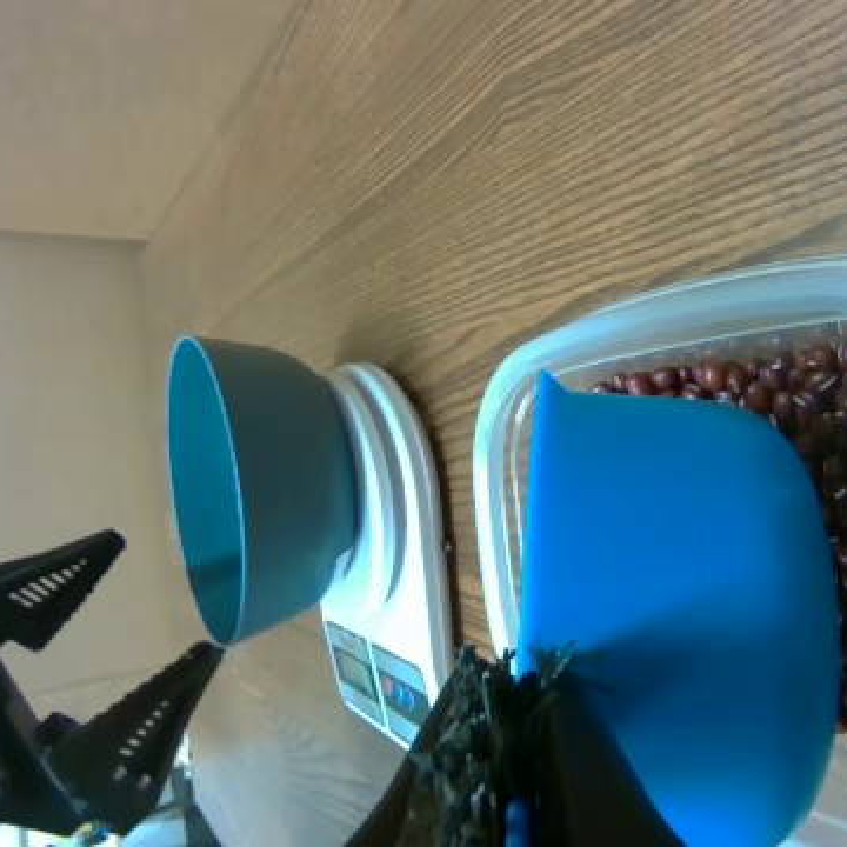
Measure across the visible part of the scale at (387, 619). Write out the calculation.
Physical span ≈ 21.5 cm
Opposite edges: (365, 366), (396, 741)
Apparent span = sqrt((396 - 365)^2 + (741 - 366)^2) = 376 px
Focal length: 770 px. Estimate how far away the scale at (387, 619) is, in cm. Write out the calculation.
Distance from the camera = focal length * physical span / apparent span = 770 * 21.5 / 376 = 44.0 cm
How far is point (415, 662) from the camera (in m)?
0.40
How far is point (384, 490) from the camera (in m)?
0.38
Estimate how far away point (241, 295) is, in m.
0.68
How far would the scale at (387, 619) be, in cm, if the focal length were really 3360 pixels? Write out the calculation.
Distance from the camera = focal length * physical span / apparent span = 3360 * 21.5 / 376 = 192.1 cm
